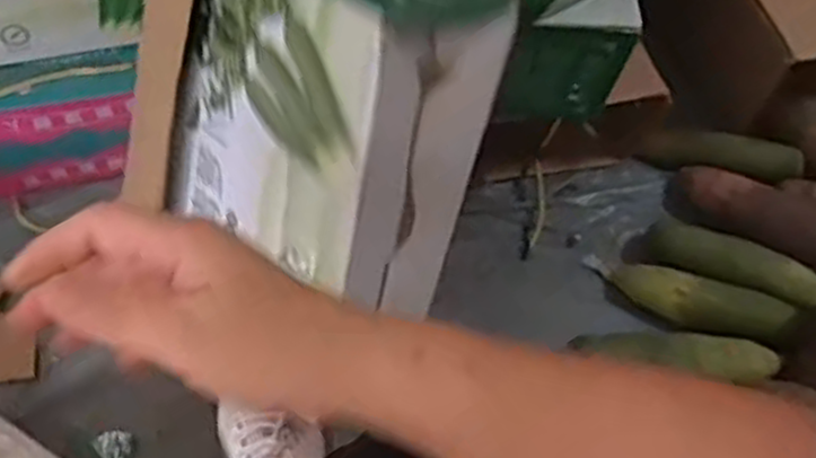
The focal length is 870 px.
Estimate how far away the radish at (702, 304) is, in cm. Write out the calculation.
Edge pixels: (607, 278), (794, 327)
Real size ≈ 20.0 cm
Size in the image = √((794 - 607)² + (327 - 278)²) = 193 px
Depth = focal length · real size / size in the image = 870 · 20.0 / 193 = 90.2 cm
